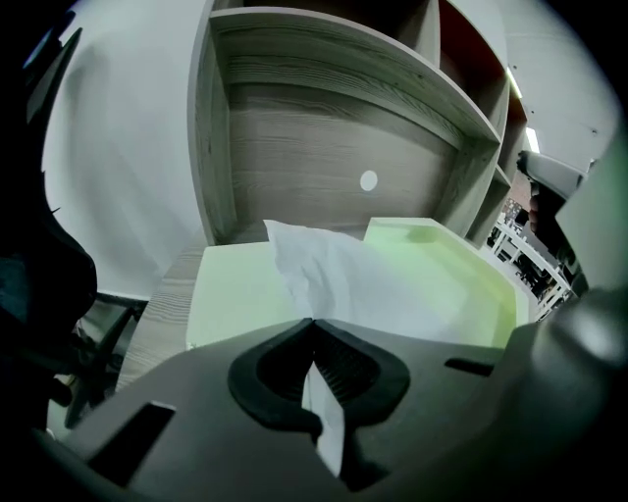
What's the depth of the spot at pixel 231,163 in this frame? Answer in a sentence.
The scene depth at the spot at pixel 231,163 is 24.6 centimetres.
Of the spot at pixel 353,218 and the spot at pixel 415,225, which lies nearer to the camera? Answer in a sentence.
Of the spot at pixel 353,218 and the spot at pixel 415,225, the shallower in depth is the spot at pixel 415,225.
Depth of the spot at pixel 331,382 from the viewer? Answer in a sentence.
The spot at pixel 331,382 appears at a camera distance of 8.2 centimetres.
Say how far the spot at pixel 353,218 is from the spot at pixel 331,382. Answer in a sentence.
The distance separating the spot at pixel 353,218 and the spot at pixel 331,382 is roughly 36.5 centimetres.
Work out how far the spot at pixel 231,163 is from the spot at pixel 384,146. Answer in a sentence.
A string stretched from the spot at pixel 231,163 to the spot at pixel 384,146 would measure 33.3 centimetres.
depth of the spot at pixel 384,146
Answer in a sentence.
The camera is separated from the spot at pixel 384,146 by 28.1 centimetres.
Where along the depth axis is the spot at pixel 358,172, counting from the camera? Answer in a sentence.
The distance between the lens and the spot at pixel 358,172 is 31.2 centimetres.
Find the depth of the spot at pixel 412,143. Answer in a sentence.
Seen from the camera, the spot at pixel 412,143 lies at a depth of 28.1 centimetres.
